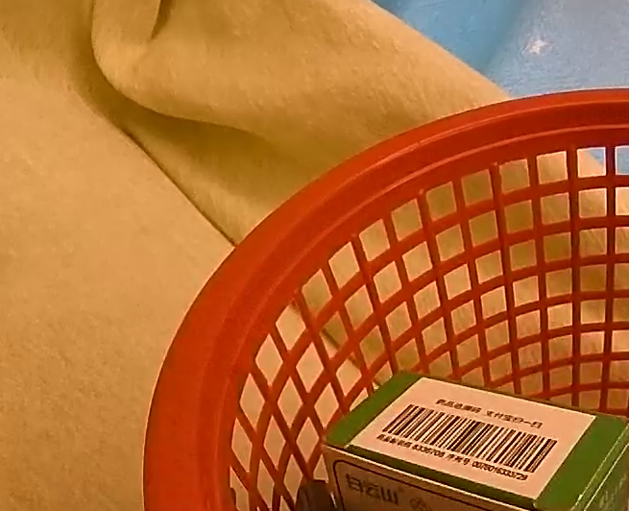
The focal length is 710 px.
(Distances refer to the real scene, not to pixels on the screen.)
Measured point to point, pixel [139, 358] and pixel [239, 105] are 6.9 in apart.
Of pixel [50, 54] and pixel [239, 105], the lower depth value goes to pixel [239, 105].
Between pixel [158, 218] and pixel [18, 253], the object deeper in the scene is pixel [158, 218].
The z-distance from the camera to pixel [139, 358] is 10.5 in.
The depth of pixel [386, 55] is 13.7 in.
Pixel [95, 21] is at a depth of 17.9 in.
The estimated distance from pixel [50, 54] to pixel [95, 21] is 1.5 in.
